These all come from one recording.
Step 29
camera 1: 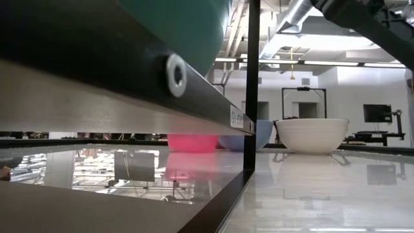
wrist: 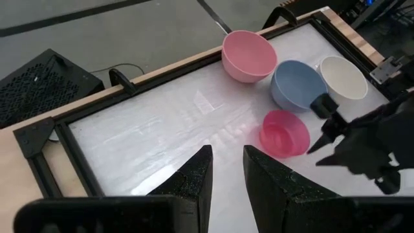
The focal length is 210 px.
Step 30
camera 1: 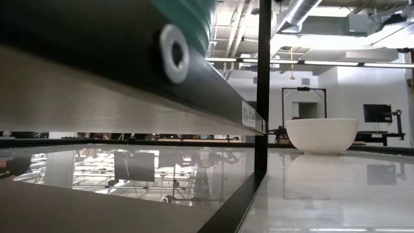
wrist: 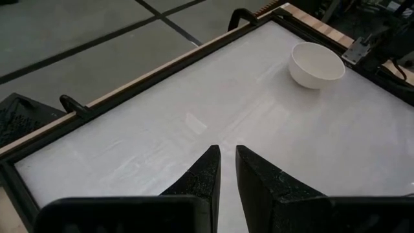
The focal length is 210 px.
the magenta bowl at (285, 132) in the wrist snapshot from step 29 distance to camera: 0.541 meters
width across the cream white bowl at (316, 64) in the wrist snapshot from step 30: 0.154 meters
